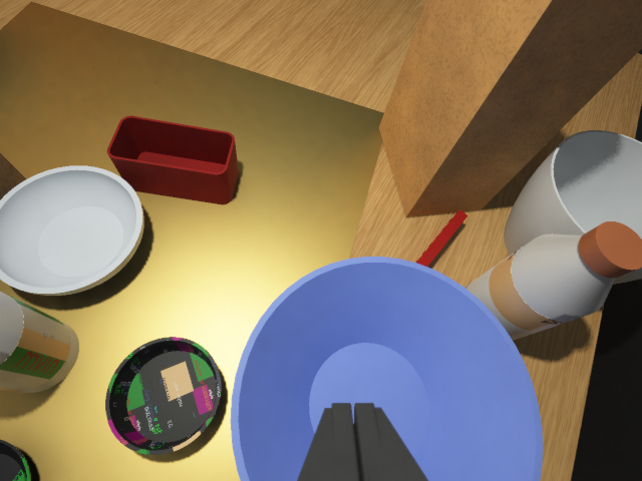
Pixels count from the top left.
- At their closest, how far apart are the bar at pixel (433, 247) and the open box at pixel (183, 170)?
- 175 millimeters
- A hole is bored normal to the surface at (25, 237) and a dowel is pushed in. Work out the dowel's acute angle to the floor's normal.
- 41°
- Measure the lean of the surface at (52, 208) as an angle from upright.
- 51°
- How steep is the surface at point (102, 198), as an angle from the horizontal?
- 40°
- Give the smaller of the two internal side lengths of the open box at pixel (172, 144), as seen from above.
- 42 millimeters
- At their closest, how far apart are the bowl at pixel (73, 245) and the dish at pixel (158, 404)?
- 58 millimeters
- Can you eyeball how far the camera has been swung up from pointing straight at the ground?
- 27°
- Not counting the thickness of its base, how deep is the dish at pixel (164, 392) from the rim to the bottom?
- 23 millimeters
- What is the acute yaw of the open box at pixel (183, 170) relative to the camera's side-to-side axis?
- 6°
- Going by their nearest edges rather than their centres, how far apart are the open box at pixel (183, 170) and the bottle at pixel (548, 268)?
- 227 millimeters
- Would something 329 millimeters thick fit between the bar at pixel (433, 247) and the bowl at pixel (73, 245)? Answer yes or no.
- no
